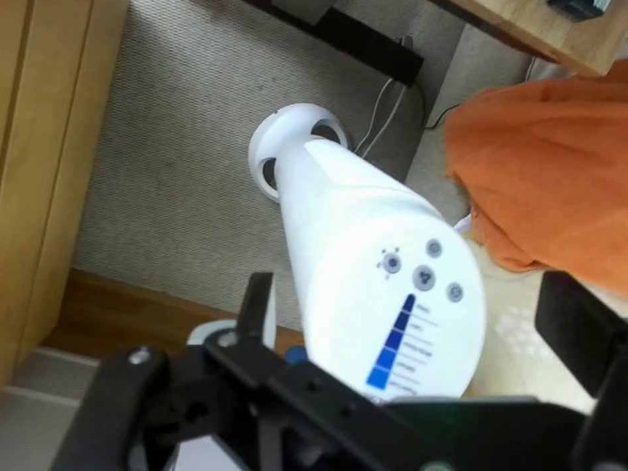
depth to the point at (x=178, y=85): 117.2cm.
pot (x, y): No pot in this image.
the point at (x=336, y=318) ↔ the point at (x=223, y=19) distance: 103.3cm.
